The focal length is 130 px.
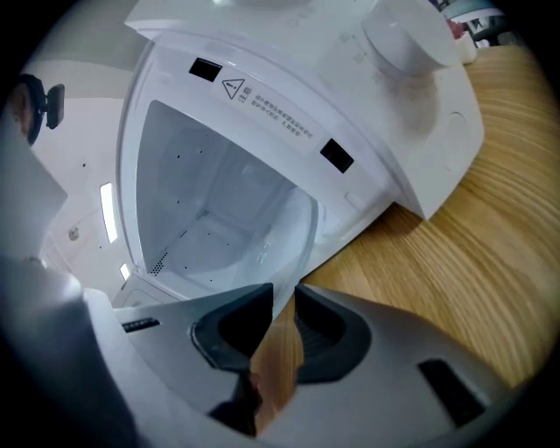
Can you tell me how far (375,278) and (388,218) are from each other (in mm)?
57

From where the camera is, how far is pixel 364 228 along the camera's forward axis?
4.10 inches

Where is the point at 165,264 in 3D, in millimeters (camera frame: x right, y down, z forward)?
(-238, 88, 208)

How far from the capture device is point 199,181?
0.275 m

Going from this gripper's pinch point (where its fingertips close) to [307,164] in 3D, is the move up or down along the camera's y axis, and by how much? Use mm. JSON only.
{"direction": "up", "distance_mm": 88}

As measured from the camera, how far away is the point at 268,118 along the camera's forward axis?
6.4 cm

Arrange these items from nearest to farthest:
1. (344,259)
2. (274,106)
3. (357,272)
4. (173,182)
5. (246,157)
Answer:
(274,106) → (357,272) → (344,259) → (173,182) → (246,157)

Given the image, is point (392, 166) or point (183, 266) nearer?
point (392, 166)

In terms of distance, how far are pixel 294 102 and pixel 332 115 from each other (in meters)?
0.023

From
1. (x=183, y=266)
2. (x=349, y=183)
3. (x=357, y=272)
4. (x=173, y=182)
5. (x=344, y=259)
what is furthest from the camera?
(x=183, y=266)

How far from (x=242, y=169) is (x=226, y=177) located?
50 mm

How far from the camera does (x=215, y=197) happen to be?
349 mm

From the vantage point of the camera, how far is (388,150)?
70 millimetres

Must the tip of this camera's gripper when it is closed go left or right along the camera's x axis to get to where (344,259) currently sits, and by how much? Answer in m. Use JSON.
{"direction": "right", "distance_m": 0.072}

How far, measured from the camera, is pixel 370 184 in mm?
83

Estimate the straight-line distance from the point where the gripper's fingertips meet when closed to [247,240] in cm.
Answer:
30.2

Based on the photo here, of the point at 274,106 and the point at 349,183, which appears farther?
the point at 349,183

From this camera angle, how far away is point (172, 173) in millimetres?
167

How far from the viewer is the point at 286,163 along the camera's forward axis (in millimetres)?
78

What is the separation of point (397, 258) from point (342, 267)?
0.057 m

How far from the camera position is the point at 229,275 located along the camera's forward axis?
0.975ft

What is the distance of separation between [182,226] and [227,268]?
0.499 ft

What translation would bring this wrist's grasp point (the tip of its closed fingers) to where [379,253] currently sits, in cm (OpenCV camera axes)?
(9.1, -2.5, -0.6)

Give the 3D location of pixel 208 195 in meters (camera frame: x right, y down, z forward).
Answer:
(-0.212, -0.073, 0.342)

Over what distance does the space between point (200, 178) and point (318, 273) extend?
31.0 cm

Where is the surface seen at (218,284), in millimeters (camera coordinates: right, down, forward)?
(-147, 144, 264)
